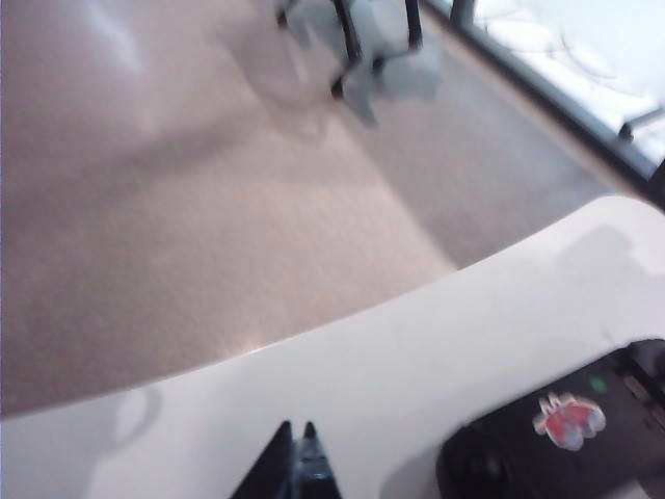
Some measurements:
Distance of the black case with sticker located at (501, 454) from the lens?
The black case with sticker located at (501, 454) sits about 30.7cm away.
